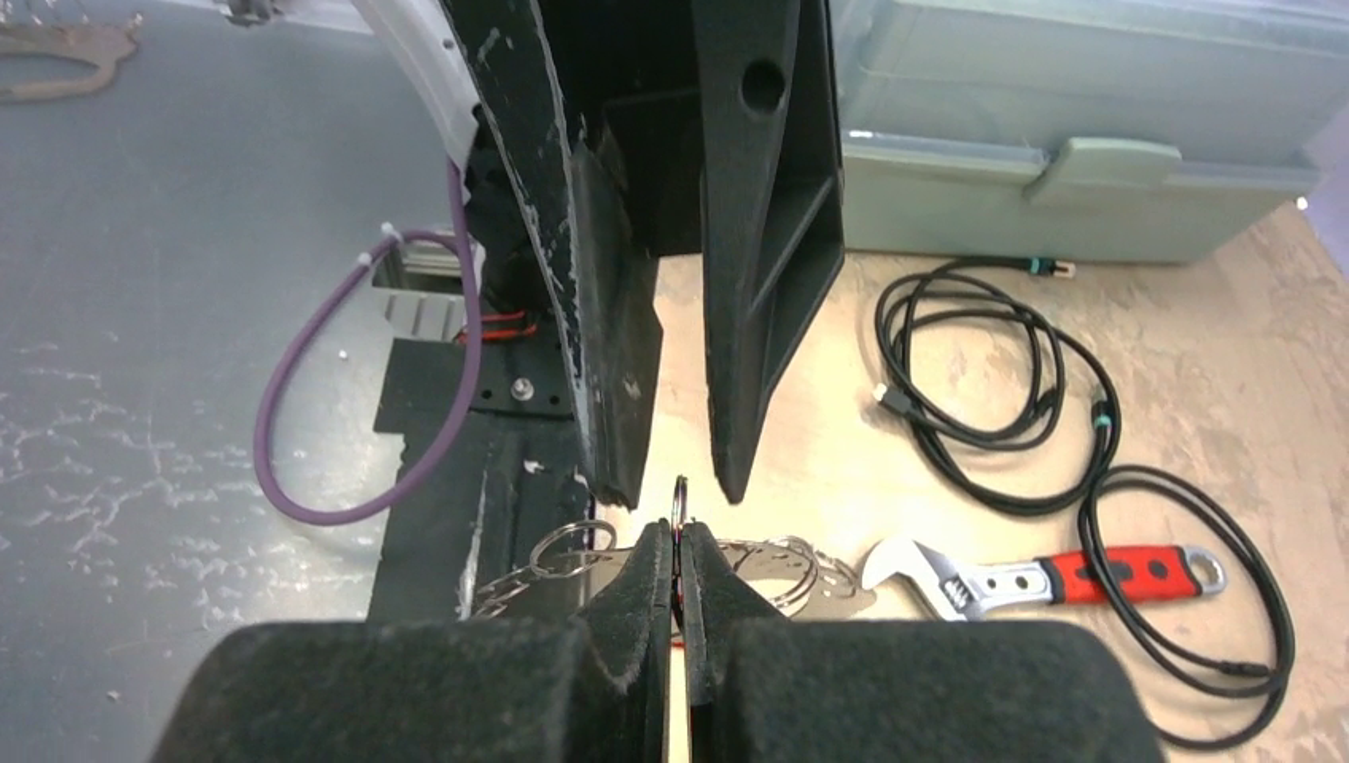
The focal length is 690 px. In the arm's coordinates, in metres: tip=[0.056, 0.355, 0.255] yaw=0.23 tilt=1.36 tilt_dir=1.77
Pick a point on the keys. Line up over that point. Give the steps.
Keys: pixel (794, 573)
Spot straight below the gripper: (597, 684)
Offset right in the picture ≈ 0.109 m
Offset up in the picture ≈ 0.064 m
Picture right, in the arm's axes = (cos(yaw), sin(yaw)) = (cos(0.23), sin(0.23)) = (0.974, 0.228)
Picture up, in the arm's axes = (-sin(yaw), cos(yaw)) = (-0.228, 0.974)
Move = offset right × picture right + offset up × picture up = 0.109 × (0.974, 0.228) + 0.064 × (-0.228, 0.974) = (0.092, 0.087) m
Target = tip + move = (0.056, 0.355) + (0.092, 0.087) = (0.148, 0.442) m
Length of the move = √(0.092² + 0.087²) = 0.127 m
Lined up before moving (within 0.02 m)? 0.127 ≥ 0.02, so no
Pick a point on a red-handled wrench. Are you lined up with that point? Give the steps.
Red-handled wrench: pixel (1034, 576)
Spot straight below the gripper: (597, 684)
Offset right in the picture ≈ 0.259 m
Offset up in the picture ≈ 0.067 m
Picture right, in the arm's axes = (cos(yaw), sin(yaw)) = (cos(0.23), sin(0.23)) = (0.974, 0.228)
Picture up, in the arm's axes = (-sin(yaw), cos(yaw)) = (-0.228, 0.974)
Move = offset right × picture right + offset up × picture up = 0.259 × (0.974, 0.228) + 0.067 × (-0.228, 0.974) = (0.237, 0.124) m
Target = tip + move = (0.056, 0.355) + (0.237, 0.124) = (0.293, 0.479) m
Length of the move = √(0.237² + 0.124²) = 0.267 m
Lined up (within 0.02 m)? 0.267 ≥ 0.02, so no
